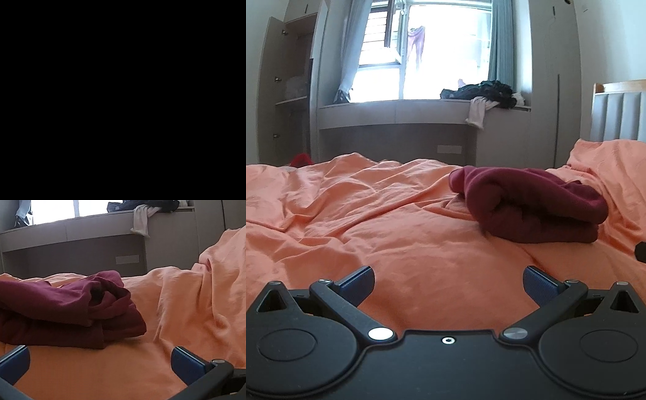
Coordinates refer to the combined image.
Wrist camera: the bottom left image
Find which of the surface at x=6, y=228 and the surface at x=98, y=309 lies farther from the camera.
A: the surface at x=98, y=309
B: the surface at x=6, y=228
B: the surface at x=6, y=228
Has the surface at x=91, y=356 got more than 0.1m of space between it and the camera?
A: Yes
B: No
A: Yes
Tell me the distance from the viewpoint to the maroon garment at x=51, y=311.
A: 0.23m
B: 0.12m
A: 0.23m
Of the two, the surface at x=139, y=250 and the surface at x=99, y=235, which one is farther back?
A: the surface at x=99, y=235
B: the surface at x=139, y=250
B: the surface at x=139, y=250
